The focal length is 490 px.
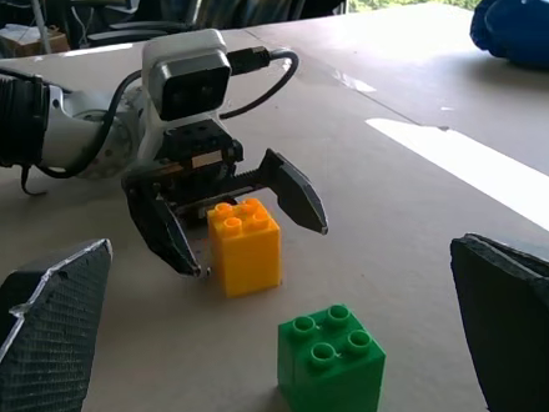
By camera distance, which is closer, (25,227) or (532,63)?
(25,227)

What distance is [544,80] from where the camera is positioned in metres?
0.558

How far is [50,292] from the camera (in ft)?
0.235

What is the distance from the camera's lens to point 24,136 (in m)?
0.318

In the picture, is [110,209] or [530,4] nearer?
[110,209]

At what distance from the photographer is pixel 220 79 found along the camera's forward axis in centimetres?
27.8

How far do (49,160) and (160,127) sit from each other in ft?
0.318

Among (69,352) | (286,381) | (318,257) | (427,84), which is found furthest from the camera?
(427,84)

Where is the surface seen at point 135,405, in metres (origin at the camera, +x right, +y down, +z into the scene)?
(-0.060, 0.086, 0.211)

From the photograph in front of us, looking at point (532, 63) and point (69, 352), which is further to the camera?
point (532, 63)

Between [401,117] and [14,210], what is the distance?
34.2cm

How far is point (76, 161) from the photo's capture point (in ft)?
1.120

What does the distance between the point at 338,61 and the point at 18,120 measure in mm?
427

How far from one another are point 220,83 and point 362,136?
0.626 feet

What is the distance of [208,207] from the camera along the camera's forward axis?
31.4 cm

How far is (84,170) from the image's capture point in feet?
1.142

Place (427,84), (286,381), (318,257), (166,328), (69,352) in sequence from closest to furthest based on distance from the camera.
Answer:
1. (69,352)
2. (286,381)
3. (166,328)
4. (318,257)
5. (427,84)

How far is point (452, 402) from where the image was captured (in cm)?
21.4

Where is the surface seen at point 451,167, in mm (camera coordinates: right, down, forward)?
(134, -29, 387)

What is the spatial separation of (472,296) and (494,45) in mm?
599

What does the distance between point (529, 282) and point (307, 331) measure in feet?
0.409

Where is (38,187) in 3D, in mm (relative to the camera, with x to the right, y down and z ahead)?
(-181, -14, 366)

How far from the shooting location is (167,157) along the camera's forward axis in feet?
0.954
